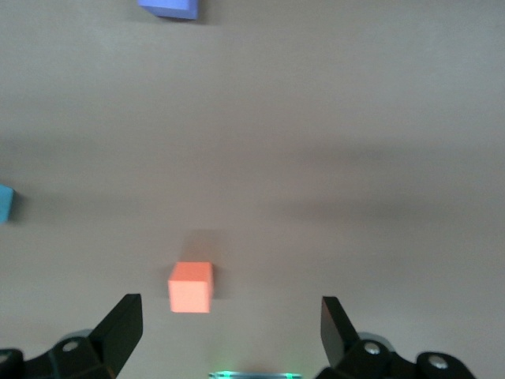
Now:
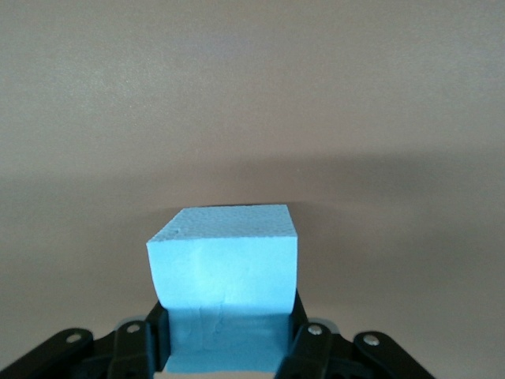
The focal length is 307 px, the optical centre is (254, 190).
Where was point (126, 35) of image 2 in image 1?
[153, 53]
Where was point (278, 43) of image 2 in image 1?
[216, 63]
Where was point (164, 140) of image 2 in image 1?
[167, 99]
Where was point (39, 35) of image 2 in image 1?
[116, 50]
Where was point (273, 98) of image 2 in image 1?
[213, 85]
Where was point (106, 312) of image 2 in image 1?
[137, 174]
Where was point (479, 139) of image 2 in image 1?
[297, 110]
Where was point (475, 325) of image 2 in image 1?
[296, 190]
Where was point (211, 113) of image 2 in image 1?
[187, 89]
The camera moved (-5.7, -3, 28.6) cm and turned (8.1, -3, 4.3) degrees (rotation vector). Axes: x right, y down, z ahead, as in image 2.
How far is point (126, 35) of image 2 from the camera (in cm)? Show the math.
Match in image 1: (153, 53)
Lens distortion: small
Without the rotation = (153, 53) rotated by (-8.1, 3, -4.3) degrees = (167, 111)
Disparity in y = 111 − 35 = 76 px
Pixels from centre = 111 − 190 = -79 px
Depth = (focal length × move down − pixels from centre × move ahead) ÷ disparity = (307 × (-3) − (-79) × 28.6) ÷ 76 = (-921 − (-2259.4)) ÷ 76 = 1338.4 ÷ 76 = 17.6 cm
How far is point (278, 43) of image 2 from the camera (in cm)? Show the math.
Match in image 1: (216, 63)
Lens distortion: small
Without the rotation = (216, 63) rotated by (-8.1, 3, -4.3) degrees = (226, 114)
Disparity in y = 114 − 43 = 71 px
Pixels from centre = 114 − 190 = -76 px
Depth = (focal length × move down − pixels from centre × move ahead) ÷ disparity = (307 × (-3) − (-76) × 28.6) ÷ 71 = (-921 − (-2173.6)) ÷ 71 = 1252.6 ÷ 71 = 17.6 cm
